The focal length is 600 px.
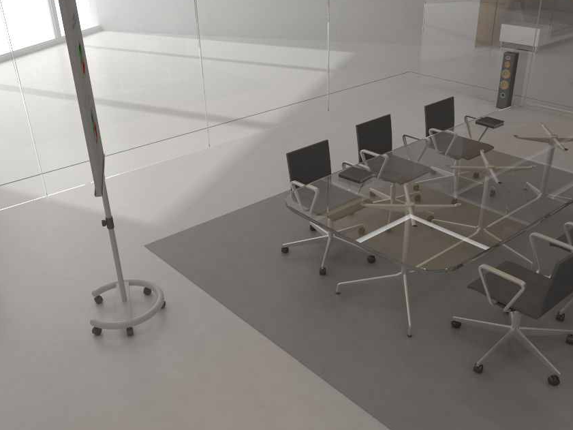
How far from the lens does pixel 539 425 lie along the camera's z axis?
3117 mm

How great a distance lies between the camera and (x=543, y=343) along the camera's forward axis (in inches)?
146

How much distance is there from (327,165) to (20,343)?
2.52m

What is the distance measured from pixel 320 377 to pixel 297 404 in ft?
0.82

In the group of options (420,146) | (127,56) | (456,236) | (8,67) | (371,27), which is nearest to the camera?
(456,236)

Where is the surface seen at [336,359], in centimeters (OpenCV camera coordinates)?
(30, 87, 362)

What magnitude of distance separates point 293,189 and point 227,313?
1030 mm

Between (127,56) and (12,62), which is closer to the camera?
(12,62)

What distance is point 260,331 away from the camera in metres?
3.88

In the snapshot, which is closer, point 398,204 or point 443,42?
point 398,204

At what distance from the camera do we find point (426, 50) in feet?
28.6

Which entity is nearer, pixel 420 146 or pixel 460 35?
pixel 420 146

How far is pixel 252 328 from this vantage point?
12.9ft

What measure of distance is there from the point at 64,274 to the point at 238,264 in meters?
1.31

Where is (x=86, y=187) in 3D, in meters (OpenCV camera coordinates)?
(-1.97, -0.27, 6.00)

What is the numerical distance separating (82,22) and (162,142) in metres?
1.45

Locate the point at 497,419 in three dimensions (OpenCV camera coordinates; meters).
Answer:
(1.12, 1.08, 3.16)

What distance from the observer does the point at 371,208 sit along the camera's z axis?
12.5 feet

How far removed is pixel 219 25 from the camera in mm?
6471

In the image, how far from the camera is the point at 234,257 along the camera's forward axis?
15.5 feet

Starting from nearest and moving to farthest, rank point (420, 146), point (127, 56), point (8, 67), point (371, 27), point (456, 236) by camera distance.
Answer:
1. point (456, 236)
2. point (420, 146)
3. point (8, 67)
4. point (127, 56)
5. point (371, 27)

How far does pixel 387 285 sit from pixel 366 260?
358 millimetres

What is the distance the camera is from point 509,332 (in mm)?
3608
